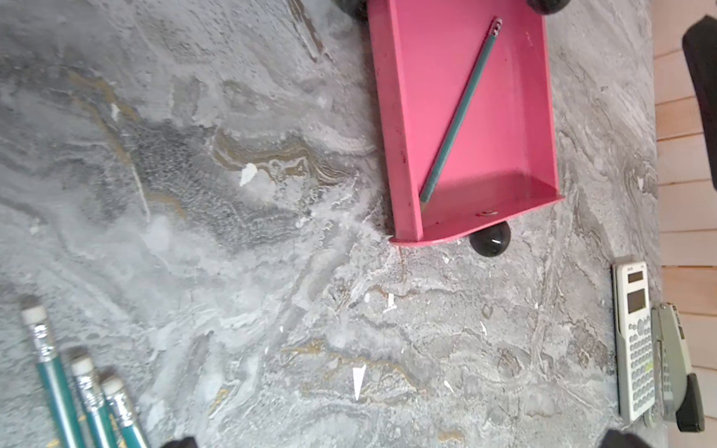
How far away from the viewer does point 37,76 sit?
178 millimetres

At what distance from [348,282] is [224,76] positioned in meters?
0.126

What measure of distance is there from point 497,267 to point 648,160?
39.0 centimetres

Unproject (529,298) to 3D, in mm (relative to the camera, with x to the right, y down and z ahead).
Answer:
(155, 63, 371)

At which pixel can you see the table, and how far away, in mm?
(133, 87), 197 mm

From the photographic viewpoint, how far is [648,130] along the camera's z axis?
568 mm

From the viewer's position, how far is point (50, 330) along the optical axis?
0.175 m

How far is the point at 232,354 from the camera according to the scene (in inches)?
8.57

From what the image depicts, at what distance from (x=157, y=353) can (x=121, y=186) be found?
7.0 cm

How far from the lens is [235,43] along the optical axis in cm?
22.3

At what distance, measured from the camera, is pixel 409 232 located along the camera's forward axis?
25.2cm

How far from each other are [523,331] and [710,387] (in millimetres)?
435

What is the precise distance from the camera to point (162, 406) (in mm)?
199

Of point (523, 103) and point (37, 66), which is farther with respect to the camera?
point (523, 103)

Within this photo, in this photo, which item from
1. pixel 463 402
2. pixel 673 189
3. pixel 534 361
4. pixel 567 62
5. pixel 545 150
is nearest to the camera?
pixel 463 402

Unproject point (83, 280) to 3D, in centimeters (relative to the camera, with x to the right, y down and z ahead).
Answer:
(-11.0, 2.1, 18.5)

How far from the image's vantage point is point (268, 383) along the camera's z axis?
228 millimetres

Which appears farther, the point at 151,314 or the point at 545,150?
the point at 545,150
